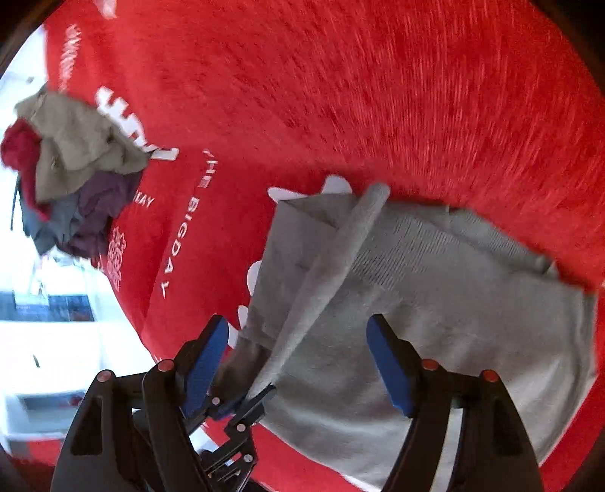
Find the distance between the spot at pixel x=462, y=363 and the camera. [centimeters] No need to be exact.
12
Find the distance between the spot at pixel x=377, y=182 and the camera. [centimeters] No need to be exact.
18
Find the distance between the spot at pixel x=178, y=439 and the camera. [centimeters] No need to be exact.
4
